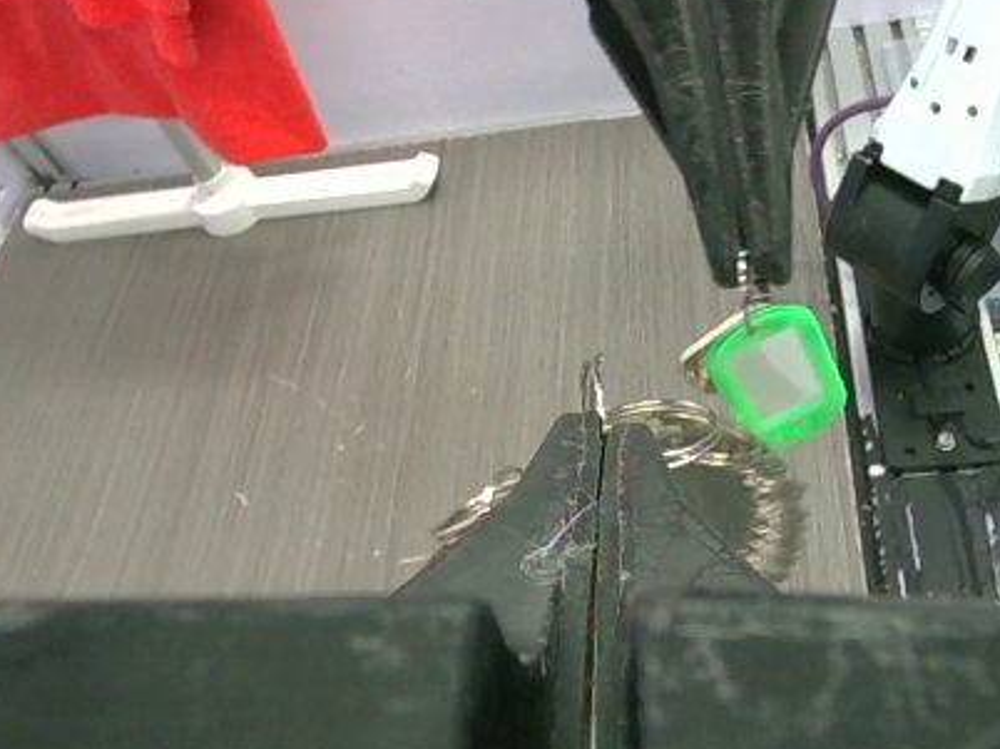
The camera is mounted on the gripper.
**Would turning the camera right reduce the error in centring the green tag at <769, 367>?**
yes

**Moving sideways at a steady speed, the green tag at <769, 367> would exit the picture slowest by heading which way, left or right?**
left

